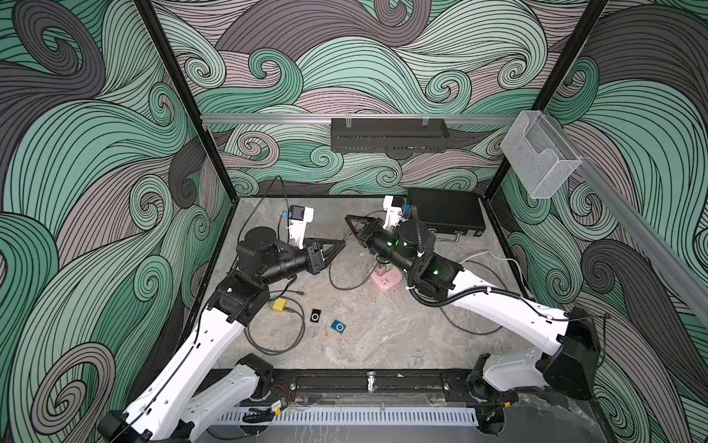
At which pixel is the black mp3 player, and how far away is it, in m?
(315, 316), 0.873 m
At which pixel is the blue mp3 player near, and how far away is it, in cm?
(338, 326), 85.2 cm
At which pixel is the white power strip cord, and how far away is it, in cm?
(525, 287), 98.2 cm
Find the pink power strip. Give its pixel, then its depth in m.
(387, 282), 0.931 m
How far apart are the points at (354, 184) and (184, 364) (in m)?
0.94
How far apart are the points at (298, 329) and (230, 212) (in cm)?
67.5
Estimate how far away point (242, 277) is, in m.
0.52
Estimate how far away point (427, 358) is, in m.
0.80
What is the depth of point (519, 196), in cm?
106.5
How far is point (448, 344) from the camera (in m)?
0.82
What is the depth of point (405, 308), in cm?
90.6
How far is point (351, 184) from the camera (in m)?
1.22
